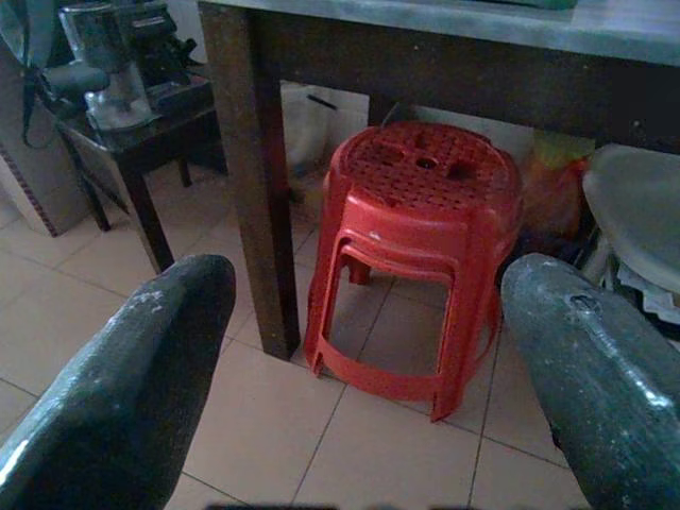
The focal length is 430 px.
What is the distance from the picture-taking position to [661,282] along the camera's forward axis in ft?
2.416

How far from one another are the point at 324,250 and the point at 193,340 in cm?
61.2

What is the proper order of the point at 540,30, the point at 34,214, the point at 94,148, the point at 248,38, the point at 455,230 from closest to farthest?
the point at 540,30 < the point at 248,38 < the point at 455,230 < the point at 94,148 < the point at 34,214

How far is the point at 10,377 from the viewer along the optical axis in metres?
0.874

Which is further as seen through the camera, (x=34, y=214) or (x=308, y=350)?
(x=34, y=214)

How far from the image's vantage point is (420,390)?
2.555 feet

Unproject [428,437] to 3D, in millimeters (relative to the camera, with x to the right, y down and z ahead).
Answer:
(157, 350, 823)

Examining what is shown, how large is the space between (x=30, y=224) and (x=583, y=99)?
1.335 m

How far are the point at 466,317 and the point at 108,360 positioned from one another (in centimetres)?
64.3

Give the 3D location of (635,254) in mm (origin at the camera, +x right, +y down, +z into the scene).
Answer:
(517, 0, 767)

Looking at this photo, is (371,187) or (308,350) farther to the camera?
(308,350)

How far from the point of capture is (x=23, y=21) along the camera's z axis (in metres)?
0.784

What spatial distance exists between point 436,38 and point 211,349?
15.37 inches

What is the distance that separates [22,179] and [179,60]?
503mm

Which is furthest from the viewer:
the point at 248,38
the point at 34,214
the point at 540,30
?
the point at 34,214

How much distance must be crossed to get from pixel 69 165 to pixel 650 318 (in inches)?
52.47

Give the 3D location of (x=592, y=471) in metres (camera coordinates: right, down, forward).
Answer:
(0.039, 0.034, 0.068)

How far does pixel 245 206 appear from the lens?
0.642 m

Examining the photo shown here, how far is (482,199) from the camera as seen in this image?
58.7 centimetres

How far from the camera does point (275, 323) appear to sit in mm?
848

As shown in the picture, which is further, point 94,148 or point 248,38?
point 94,148

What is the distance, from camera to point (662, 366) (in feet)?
0.199

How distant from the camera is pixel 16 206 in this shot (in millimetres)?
1122
